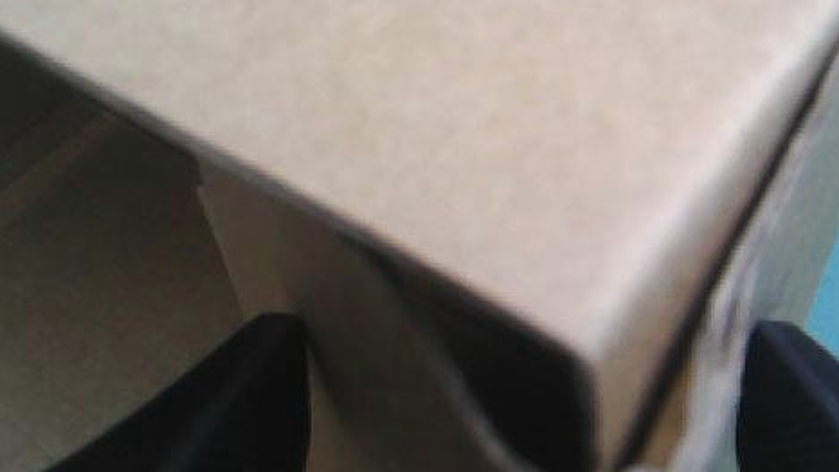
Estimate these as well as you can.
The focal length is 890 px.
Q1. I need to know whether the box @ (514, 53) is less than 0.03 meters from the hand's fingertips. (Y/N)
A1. N

